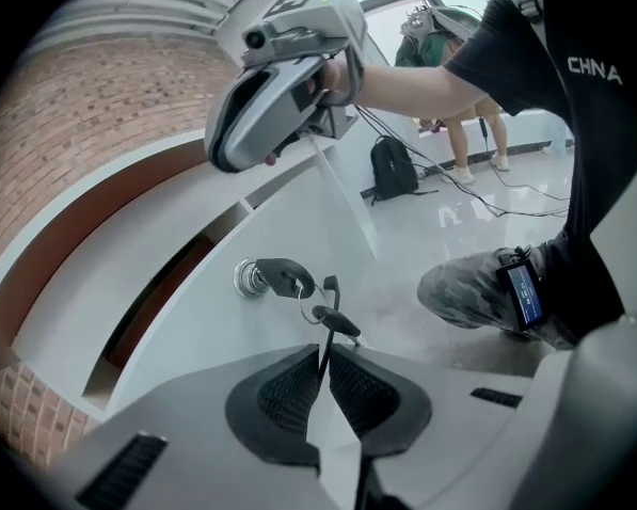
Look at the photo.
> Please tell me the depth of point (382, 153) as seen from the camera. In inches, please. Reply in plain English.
The depth of point (382, 153) is 47.5 in.
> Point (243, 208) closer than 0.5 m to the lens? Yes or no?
Yes.
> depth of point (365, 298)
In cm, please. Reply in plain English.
Point (365, 298) has a depth from the camera of 77.1 cm.
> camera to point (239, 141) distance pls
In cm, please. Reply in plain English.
From the lens, point (239, 141) is about 7.6 cm away.
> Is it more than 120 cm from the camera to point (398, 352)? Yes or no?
No.
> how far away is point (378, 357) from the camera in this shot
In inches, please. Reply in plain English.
The distance from the camera to point (378, 357) is 2.9 in.
